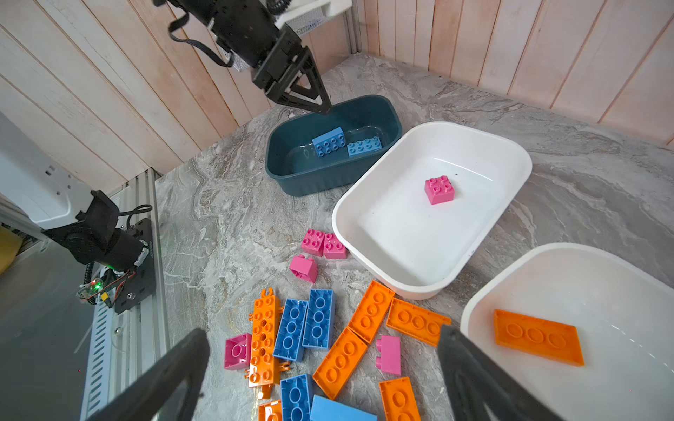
Prompt: So how far is the orange lego at (544,338) from the dark teal container at (366,117), in cm? Number only.
Response: 40.9

Prompt: Can I get the width of the orange lego at (544,338), in cm? Number only.
Response: 3.4

